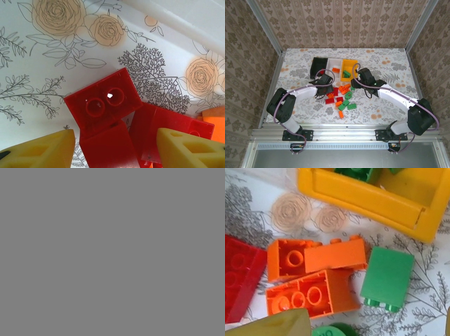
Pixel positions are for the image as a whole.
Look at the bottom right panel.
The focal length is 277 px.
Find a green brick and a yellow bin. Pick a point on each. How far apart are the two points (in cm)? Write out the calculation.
Green brick: at (387, 279), depth ~ 19.9 cm
Yellow bin: at (359, 198), depth ~ 21.4 cm
Difference in the image plane ~ 6.3 cm
Depth difference = 21.4 - 19.9 = 1.5 cm
Distance = sqrt(difference in the image plane**2 + depth difference**2) = sqrt(6.3**2 + 1.5**2) = 6.5 cm
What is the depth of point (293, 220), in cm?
26.0
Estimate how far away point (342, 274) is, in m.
0.219
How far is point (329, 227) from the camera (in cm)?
25.2
